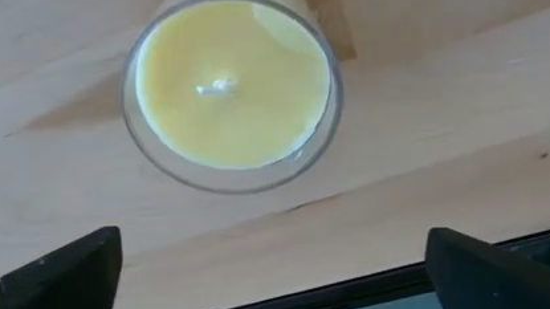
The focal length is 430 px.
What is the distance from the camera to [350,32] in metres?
0.13

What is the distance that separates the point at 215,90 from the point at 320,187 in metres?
0.08

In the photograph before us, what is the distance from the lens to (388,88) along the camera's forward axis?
0.14 m

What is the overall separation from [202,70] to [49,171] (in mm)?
95

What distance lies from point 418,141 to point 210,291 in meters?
0.12

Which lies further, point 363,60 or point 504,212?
point 504,212

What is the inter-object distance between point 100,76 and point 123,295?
11.4 cm

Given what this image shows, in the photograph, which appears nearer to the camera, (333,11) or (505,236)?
(333,11)

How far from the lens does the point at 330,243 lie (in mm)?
183

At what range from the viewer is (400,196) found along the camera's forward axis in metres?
0.17

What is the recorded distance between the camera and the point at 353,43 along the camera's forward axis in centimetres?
13.6

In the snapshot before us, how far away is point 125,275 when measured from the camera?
7.54 inches

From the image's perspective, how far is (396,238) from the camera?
0.18 metres

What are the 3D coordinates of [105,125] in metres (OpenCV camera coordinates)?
(-0.060, -0.010, 0.147)

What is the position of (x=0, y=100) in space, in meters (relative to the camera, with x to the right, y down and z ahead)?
(-0.095, -0.019, 0.140)

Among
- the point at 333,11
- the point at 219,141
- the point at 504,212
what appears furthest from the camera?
the point at 504,212

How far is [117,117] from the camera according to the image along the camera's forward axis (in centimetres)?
14.6

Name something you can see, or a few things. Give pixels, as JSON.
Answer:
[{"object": "glass jar candle", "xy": [231, 80]}]
